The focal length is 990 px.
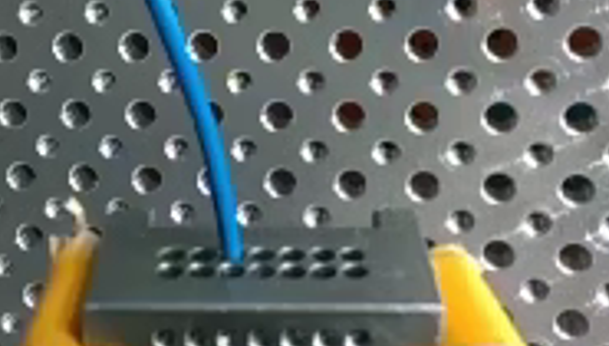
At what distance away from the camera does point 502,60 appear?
0.263 meters

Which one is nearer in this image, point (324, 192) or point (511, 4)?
point (511, 4)

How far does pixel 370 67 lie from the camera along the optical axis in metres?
0.268

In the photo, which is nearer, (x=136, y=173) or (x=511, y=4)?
(x=511, y=4)

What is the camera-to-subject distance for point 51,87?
28.5cm

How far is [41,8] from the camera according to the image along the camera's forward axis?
276 millimetres

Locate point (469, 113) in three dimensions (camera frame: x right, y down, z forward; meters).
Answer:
(0.044, -0.016, 0.269)

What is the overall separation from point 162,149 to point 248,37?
43mm

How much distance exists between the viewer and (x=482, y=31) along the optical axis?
260mm

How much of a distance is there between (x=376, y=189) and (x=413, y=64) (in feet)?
0.124

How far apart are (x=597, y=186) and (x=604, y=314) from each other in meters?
0.038

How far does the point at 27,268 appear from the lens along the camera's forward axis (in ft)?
1.011

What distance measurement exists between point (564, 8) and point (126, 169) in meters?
0.130

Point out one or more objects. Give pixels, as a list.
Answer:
- connector (264, 291)

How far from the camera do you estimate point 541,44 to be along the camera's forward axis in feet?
0.851

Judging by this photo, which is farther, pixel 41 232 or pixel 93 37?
pixel 41 232

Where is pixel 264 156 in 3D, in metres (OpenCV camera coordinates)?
(-0.011, -0.005, 0.282)

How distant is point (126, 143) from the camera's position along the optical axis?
288mm
